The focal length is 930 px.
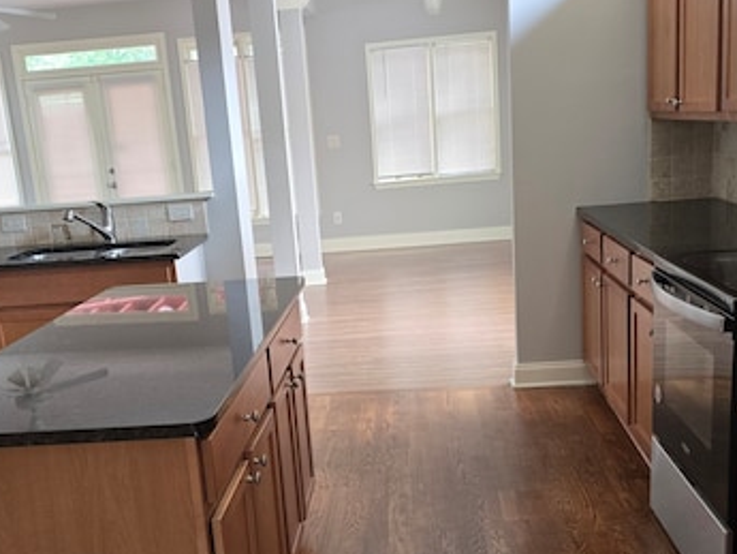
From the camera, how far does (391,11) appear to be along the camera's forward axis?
365 inches

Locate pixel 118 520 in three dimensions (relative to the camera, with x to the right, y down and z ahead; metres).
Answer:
(-0.46, 0.45, 1.68)

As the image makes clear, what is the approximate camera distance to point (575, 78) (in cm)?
440

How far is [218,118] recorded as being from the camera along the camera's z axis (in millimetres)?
4450

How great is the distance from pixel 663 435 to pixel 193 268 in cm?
233

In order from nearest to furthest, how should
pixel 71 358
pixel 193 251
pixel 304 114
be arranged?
pixel 71 358, pixel 193 251, pixel 304 114

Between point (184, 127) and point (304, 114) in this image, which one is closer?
point (304, 114)

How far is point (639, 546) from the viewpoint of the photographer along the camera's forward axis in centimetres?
287

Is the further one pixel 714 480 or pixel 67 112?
pixel 67 112

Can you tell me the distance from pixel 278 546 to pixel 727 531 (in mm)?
1148

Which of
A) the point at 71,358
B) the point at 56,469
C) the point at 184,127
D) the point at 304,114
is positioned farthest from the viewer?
the point at 184,127

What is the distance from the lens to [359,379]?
4.99 m

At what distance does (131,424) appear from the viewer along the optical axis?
1628mm

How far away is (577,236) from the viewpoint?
4510 mm

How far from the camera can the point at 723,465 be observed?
2363 millimetres

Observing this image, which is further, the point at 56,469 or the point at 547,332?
the point at 547,332

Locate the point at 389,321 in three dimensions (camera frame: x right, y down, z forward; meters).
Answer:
(0.14, 0.31, 6.33)

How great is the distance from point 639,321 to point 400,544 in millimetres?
1150

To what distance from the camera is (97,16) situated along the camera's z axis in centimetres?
918

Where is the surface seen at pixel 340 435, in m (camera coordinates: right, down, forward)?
(-0.12, 0.70, 4.10)

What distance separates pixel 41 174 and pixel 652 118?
678 centimetres

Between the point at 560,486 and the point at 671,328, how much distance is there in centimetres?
89

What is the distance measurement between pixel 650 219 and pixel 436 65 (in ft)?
19.1
